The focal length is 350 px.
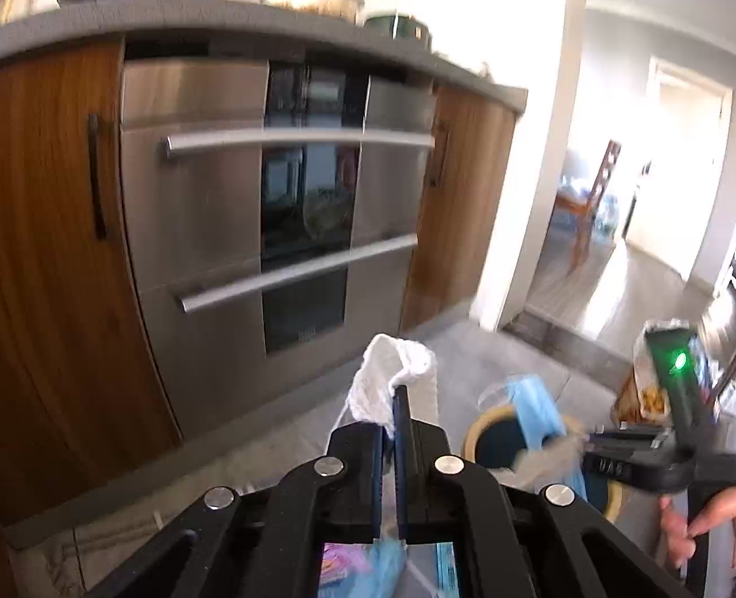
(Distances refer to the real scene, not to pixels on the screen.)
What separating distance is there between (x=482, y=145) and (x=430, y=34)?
0.530 metres

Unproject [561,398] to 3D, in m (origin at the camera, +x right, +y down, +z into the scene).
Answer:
(0.570, 0.291, 0.893)

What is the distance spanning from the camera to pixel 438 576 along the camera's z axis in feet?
0.956

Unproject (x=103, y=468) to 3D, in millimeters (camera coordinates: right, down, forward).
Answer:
(-459, 280, 418)

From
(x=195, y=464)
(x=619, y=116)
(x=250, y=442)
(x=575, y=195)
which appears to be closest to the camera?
(x=195, y=464)

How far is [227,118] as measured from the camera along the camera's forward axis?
384 mm

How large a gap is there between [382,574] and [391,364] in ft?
0.908

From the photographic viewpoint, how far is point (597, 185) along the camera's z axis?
1.716 metres

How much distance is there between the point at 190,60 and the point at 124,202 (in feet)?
0.618

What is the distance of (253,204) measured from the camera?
0.475 m

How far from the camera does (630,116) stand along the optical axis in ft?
7.871

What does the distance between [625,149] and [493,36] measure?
9.435 feet

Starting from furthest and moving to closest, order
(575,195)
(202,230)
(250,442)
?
(575,195), (250,442), (202,230)

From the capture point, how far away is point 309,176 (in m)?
0.520

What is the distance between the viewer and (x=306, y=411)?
2.586ft

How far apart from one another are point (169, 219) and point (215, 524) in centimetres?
42.9

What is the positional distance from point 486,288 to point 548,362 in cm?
33.8

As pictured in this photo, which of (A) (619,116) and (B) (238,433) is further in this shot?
(A) (619,116)

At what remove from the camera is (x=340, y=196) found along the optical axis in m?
0.584

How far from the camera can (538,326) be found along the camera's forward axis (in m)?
1.243

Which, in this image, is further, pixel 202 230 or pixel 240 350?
pixel 240 350

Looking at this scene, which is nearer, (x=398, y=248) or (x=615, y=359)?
(x=398, y=248)

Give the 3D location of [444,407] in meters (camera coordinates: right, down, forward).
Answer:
(0.194, 0.276, 0.848)
